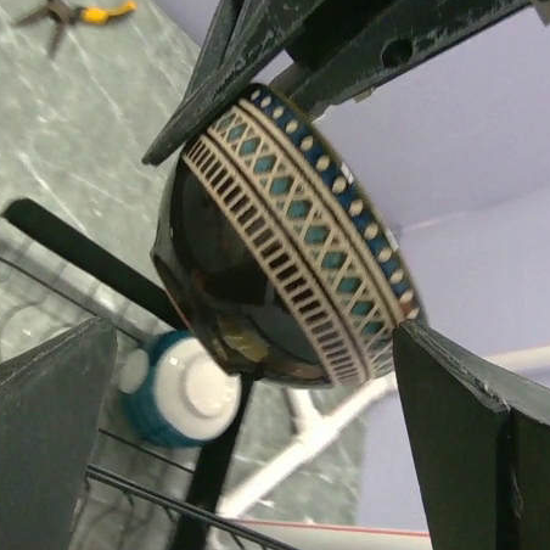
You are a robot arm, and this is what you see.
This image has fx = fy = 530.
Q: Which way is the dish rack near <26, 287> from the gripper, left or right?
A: I'm going with left.
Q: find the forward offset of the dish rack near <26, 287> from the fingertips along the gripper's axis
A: 20.4cm.
